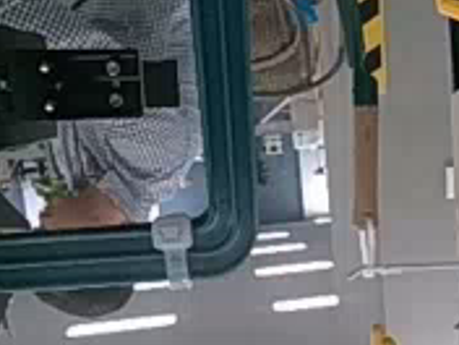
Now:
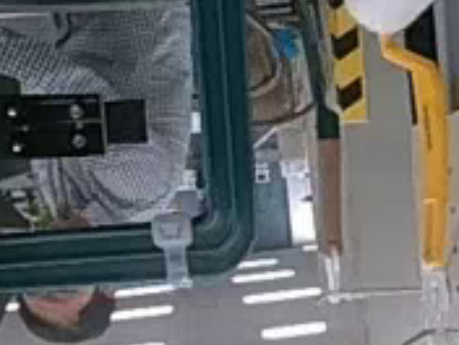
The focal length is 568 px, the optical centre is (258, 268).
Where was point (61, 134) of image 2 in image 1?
[97, 93]
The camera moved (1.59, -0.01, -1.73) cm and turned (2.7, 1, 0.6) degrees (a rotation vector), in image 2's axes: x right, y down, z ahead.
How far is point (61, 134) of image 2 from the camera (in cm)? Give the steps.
Same point in image 1: (97, 93)
Lens distortion: small
With the camera's turn undone = (97, 93) rotated by (-2.7, -1, -0.6) degrees = (87, 123)
Parallax in x = 87 - 61 = 26 px
Pixels from centre = 87 - 258 = -171 px
Depth = (focal length * move right - pixels from centre * move ahead) / parallax = (568 * 1.59 - (-171) * (-1.73)) / 26 = (903.12 - 295.83) / 26 = 607.29 / 26 = 23.4 cm
